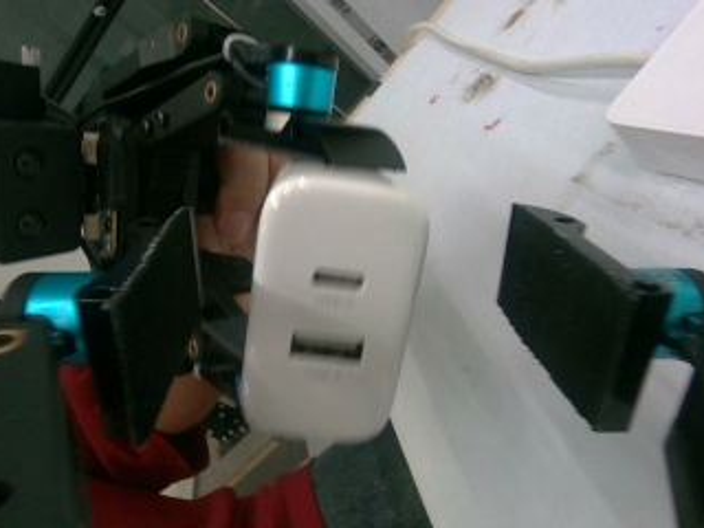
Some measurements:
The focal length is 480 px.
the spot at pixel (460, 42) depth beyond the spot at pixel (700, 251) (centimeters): 23
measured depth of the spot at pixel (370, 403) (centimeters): 9
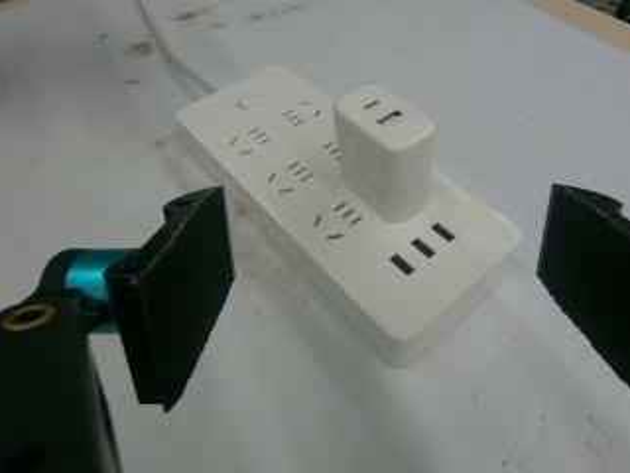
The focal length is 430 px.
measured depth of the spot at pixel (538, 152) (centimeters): 27
